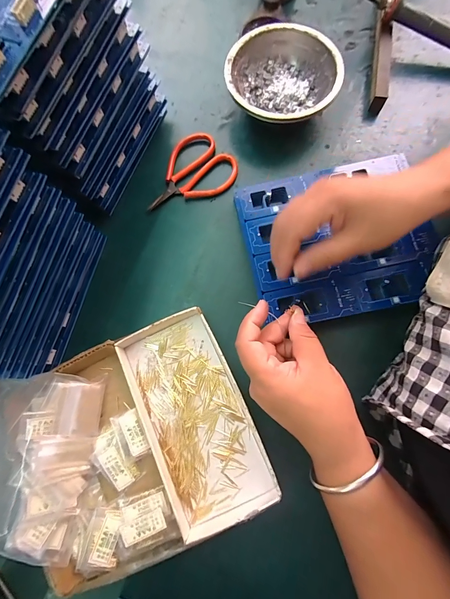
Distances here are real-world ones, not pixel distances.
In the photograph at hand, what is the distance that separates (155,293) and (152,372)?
0.288ft

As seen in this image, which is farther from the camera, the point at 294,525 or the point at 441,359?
the point at 294,525

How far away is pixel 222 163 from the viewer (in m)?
0.357

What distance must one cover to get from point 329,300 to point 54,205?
27.2cm

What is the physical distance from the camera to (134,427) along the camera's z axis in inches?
11.06

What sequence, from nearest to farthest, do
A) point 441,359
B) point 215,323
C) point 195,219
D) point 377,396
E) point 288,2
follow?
point 441,359 → point 377,396 → point 215,323 → point 195,219 → point 288,2

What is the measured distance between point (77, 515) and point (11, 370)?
5.67 inches

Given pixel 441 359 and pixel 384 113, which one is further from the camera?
pixel 384 113

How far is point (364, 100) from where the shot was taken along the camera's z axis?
36.2 cm

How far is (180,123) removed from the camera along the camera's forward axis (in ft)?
1.229

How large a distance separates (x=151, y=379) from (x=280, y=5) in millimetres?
509

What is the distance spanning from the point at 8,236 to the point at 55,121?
0.344 feet

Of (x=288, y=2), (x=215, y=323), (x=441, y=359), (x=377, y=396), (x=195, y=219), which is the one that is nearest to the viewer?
(x=441, y=359)

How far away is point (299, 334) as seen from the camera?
237 millimetres

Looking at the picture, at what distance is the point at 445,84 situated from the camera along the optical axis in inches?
14.28

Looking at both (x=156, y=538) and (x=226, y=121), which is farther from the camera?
(x=226, y=121)

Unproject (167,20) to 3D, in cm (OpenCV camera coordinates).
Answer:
(-8.2, -39.7, 41.0)

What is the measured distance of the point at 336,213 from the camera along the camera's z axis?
210mm

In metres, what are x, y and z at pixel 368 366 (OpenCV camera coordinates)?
(0.139, 0.065, 0.280)

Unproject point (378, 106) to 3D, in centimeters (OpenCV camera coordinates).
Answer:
(18.5, -23.2, 34.8)

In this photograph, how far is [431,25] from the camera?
13.29 inches

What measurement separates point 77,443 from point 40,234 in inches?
7.59

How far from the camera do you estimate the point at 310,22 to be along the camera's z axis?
15.39 inches
